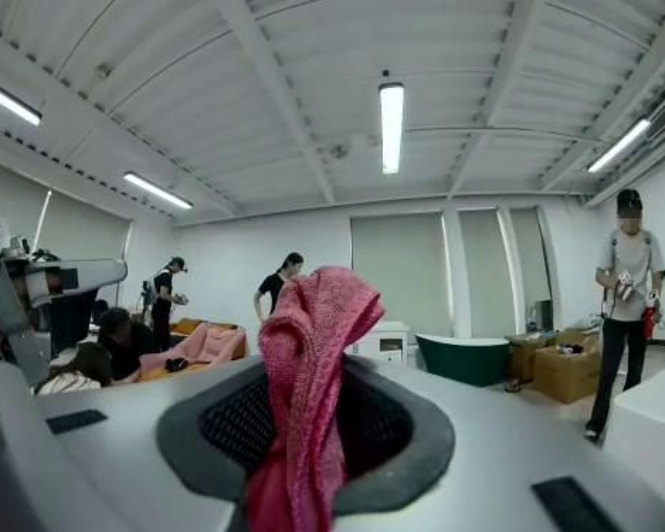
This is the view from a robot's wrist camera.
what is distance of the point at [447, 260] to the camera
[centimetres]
approximately 319.4 cm
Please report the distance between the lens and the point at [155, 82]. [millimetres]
approximately 1104 mm
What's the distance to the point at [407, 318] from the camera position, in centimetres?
approximately 318.1 cm
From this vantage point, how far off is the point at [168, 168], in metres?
approximately 2.210 m
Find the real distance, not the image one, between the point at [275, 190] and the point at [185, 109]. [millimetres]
approximately 1885 mm
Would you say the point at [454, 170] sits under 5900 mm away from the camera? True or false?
true
